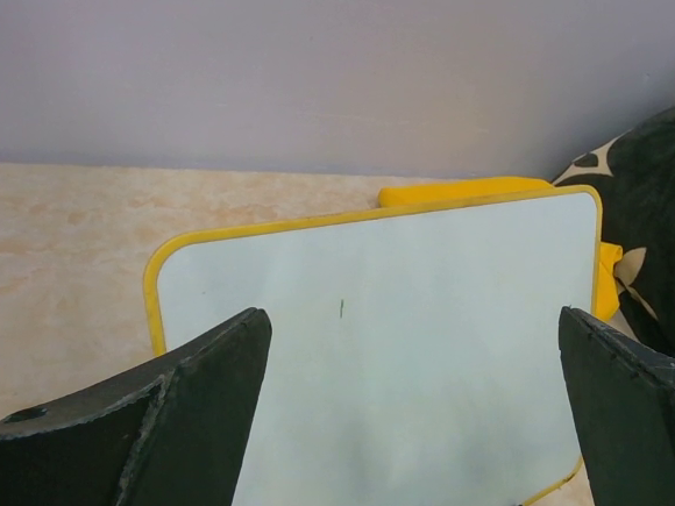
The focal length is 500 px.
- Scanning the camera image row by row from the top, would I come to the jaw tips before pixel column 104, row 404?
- yes
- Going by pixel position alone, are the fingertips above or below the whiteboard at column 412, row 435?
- above
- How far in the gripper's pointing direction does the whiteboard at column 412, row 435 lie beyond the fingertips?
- 50 mm
